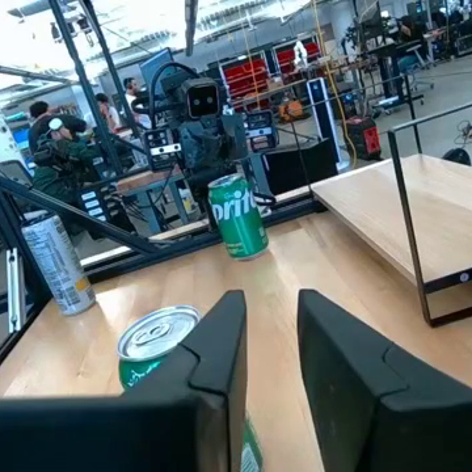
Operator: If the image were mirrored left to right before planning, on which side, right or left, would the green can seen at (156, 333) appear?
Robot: Right.
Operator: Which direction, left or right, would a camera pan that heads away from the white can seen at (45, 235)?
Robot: Right.
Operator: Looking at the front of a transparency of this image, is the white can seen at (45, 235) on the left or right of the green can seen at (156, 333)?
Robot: Left.
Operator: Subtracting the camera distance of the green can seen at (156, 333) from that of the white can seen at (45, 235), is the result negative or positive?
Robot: Positive.
